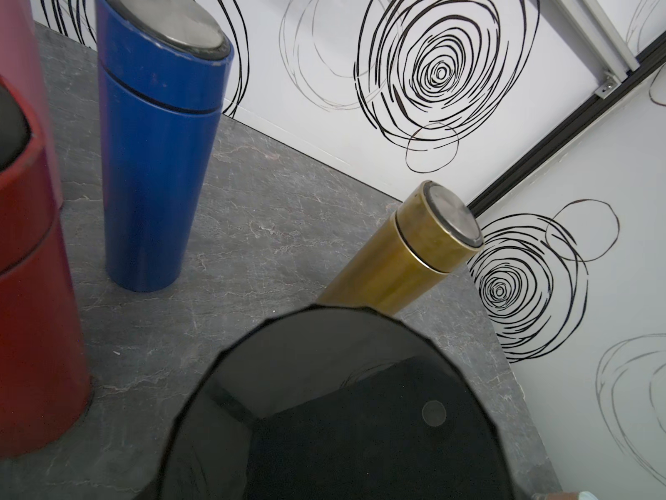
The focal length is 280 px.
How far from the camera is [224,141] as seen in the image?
46.4cm

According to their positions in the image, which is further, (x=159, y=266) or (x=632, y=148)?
(x=632, y=148)

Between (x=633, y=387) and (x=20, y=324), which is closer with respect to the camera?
(x=20, y=324)

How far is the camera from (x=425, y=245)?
0.646 ft

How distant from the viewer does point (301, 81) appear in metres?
0.521

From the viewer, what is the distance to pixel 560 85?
1.812 feet

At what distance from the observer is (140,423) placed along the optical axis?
0.719 ft

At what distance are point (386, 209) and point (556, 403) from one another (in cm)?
46.5

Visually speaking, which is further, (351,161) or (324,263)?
(351,161)

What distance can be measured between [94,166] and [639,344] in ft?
2.615

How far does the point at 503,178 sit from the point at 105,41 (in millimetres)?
774

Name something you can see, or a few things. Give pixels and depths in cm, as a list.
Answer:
- black thermos (339, 411): 6.1 cm

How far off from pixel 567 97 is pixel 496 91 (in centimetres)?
15.6

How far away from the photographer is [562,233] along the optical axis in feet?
1.878

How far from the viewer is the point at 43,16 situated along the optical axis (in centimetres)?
42.4

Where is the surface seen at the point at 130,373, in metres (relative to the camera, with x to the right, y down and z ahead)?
(-0.170, 0.097, 0.234)

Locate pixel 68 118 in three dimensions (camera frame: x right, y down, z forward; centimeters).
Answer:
(-31.8, -14.7, 33.8)

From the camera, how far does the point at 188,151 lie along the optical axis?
7.00 inches
